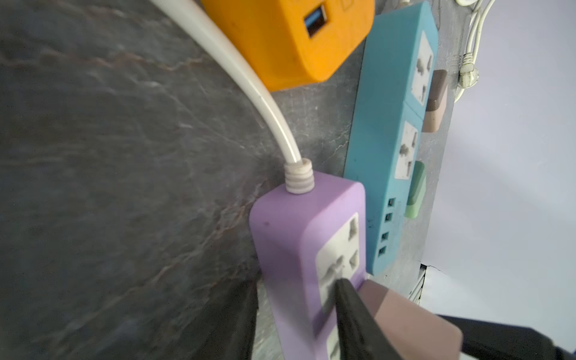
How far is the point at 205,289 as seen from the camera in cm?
8.1

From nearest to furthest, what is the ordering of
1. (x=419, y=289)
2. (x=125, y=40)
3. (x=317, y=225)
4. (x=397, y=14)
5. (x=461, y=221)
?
1. (x=125, y=40)
2. (x=317, y=225)
3. (x=397, y=14)
4. (x=461, y=221)
5. (x=419, y=289)

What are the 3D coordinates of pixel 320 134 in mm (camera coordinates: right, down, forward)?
(17, -23, 117)

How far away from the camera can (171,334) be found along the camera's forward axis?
0.07 metres

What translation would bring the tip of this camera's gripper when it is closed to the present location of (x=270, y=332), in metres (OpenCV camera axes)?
(-0.011, 0.031, 0.020)

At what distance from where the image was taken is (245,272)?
0.10m

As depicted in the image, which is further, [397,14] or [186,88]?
[397,14]

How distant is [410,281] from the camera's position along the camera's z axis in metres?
0.38

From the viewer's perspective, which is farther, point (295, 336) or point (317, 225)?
point (295, 336)

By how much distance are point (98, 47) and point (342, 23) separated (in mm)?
68

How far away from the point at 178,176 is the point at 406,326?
4.52 inches

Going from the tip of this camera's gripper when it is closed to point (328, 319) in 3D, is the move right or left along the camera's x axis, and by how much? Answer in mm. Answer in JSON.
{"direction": "right", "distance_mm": 18}

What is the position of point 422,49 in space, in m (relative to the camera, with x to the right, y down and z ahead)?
(0.080, -0.073, 0.123)

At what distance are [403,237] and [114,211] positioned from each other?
12.81 inches

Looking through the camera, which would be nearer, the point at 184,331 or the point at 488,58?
the point at 184,331

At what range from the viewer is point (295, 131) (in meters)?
0.10

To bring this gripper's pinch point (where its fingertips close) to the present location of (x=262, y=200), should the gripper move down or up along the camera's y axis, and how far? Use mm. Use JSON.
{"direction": "up", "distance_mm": 41}

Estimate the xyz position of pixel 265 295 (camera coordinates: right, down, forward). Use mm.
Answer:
(-14, 59, 107)

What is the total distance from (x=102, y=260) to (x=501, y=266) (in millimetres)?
642

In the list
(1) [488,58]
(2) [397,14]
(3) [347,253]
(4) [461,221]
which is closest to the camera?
(3) [347,253]

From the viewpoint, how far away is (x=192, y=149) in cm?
6.9

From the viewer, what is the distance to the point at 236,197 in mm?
84

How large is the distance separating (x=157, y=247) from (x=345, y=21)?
93 mm

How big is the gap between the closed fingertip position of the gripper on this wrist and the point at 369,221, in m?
0.07

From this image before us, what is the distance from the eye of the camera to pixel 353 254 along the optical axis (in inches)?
4.02

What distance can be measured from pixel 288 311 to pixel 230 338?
0.04 meters

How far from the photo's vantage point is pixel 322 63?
62 mm
